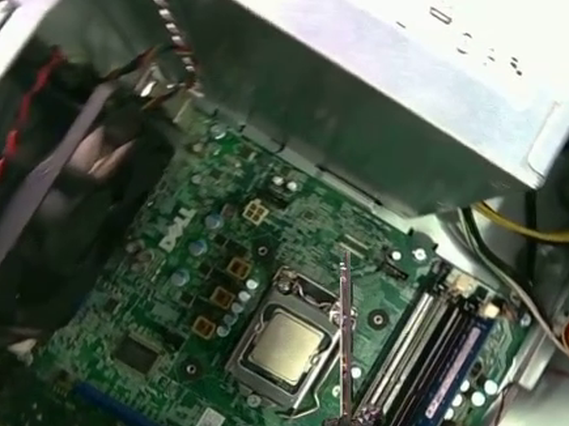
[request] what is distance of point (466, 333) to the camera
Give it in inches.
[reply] That's 10.6 in.
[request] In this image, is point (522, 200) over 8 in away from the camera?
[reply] Yes
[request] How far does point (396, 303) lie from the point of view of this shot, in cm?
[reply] About 28.7 cm.
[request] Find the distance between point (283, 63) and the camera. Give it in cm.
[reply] Somewhere near 17.7 cm.
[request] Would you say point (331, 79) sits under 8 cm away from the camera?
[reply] No
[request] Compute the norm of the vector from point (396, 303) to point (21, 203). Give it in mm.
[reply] It's about 204 mm.
